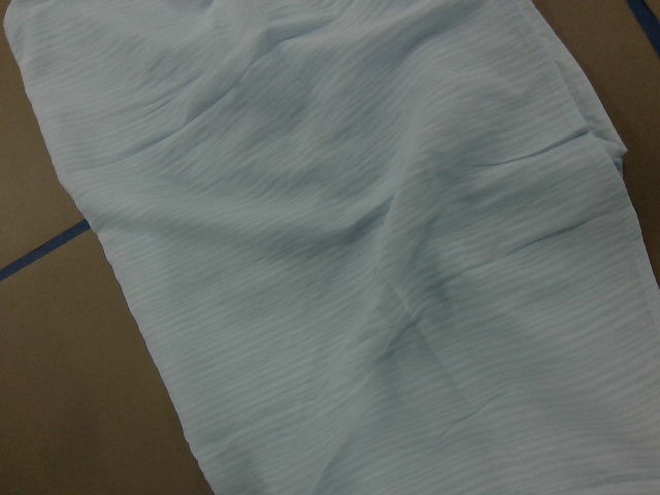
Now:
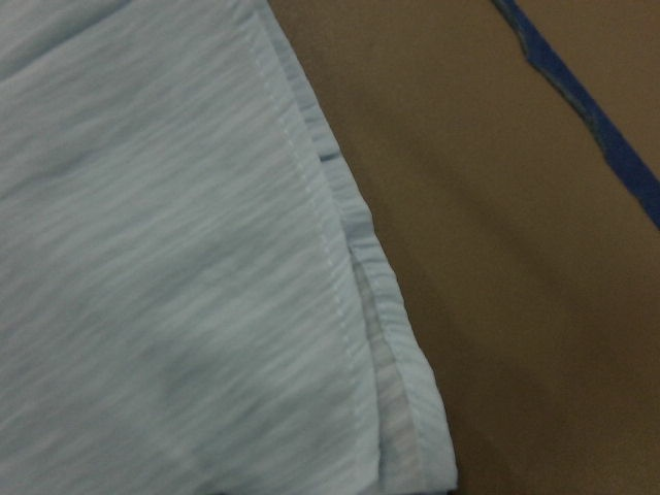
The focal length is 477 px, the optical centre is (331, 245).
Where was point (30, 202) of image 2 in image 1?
[498, 321]
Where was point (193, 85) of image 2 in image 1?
[589, 278]
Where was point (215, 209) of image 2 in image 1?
[590, 344]
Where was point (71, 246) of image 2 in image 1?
[515, 346]
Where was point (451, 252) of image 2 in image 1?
out of view
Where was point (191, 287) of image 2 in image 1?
[572, 380]
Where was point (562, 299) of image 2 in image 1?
out of view
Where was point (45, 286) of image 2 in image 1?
[500, 361]
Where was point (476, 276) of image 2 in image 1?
out of view
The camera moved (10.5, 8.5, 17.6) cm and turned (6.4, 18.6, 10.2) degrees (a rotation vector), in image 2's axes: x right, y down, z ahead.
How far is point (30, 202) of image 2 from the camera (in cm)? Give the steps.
In image 1: (498, 321)
Lens distortion: small
Corrected for the turn = (498, 321) rotated by (-6.4, -18.6, -10.2) degrees = (354, 354)
Shift in x = 354 - 30 = 324 px
Pixels from centre = 354 - 331 = 23 px
Depth = (focal length · move right - pixels from centre · move ahead) / shift = (477 · 10.5 - 23 · 17.6) / 324 = (5008.5 - 404.8) / 324 = 4603.7 / 324 = 14.2 cm
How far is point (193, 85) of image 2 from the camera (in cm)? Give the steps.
In image 1: (589, 278)
Lens distortion: small
Corrected for the turn = (589, 278) rotated by (-6.4, -18.6, -10.2) degrees = (421, 297)
Shift in x = 421 - 193 = 228 px
Pixels from centre = 421 - 331 = 90 px
Depth = (focal length · move right - pixels from centre · move ahead) / shift = (477 · 10.5 - 90 · 17.6) / 228 = (5008.5 - 1584) / 228 = 3424.5 / 228 = 15.0 cm
